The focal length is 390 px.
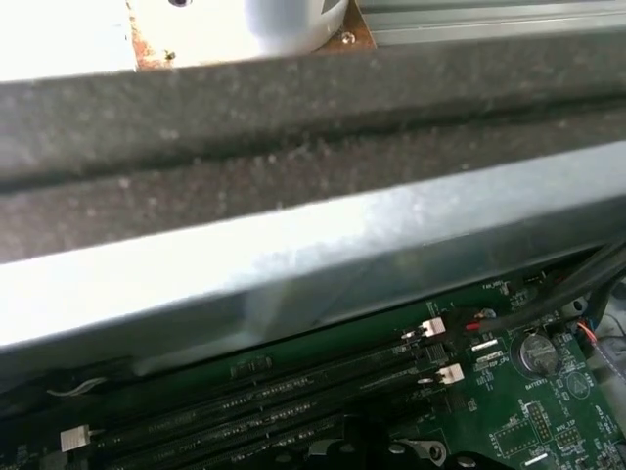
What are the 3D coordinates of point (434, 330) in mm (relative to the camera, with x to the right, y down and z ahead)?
(56, 42, 179)

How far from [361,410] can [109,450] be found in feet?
0.331

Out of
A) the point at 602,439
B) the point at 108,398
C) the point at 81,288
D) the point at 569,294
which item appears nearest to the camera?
the point at 81,288

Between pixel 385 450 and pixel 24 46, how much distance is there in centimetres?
28.7

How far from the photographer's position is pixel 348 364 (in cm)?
17.3

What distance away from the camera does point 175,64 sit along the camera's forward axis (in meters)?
0.234

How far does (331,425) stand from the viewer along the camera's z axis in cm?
16.2

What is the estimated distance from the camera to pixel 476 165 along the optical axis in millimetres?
34

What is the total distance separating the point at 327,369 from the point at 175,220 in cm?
15.8

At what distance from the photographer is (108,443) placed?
14.4 centimetres

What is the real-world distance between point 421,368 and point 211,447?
95 millimetres

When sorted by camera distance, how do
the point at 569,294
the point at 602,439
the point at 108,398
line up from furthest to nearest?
the point at 602,439 > the point at 108,398 > the point at 569,294

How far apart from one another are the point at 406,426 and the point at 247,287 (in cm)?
16.8

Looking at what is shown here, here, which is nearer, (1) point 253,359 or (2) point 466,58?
(2) point 466,58

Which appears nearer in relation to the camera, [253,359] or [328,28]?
[253,359]

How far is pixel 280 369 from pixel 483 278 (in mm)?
113

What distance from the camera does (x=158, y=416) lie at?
15.1cm

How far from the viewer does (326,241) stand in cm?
2.9

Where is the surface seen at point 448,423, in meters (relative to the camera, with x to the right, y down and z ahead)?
(0.060, 0.082, 0.172)

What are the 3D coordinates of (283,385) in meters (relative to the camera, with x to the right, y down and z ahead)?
(-0.013, 0.062, 0.164)

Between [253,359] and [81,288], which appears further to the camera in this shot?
[253,359]

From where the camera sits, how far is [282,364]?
16.9cm

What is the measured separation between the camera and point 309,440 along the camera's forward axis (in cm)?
15.8
